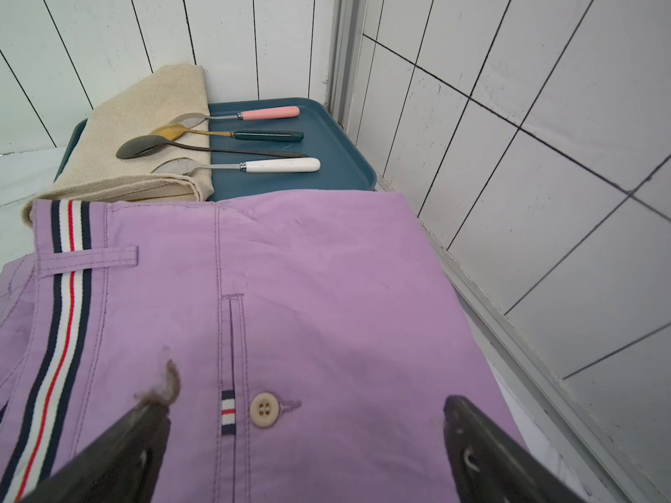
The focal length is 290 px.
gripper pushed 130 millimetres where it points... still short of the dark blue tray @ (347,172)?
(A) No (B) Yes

(B)

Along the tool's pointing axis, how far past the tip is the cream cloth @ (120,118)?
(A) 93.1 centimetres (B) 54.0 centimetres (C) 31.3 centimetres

(C)

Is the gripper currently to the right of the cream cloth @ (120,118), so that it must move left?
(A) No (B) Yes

(B)

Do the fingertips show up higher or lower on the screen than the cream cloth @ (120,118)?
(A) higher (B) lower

(B)

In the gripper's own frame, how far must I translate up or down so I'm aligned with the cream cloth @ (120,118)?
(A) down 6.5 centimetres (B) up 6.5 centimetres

(B)

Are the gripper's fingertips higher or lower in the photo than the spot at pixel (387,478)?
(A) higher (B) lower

(A)

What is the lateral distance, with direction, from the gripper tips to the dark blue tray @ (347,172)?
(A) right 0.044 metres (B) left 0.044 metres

(A)

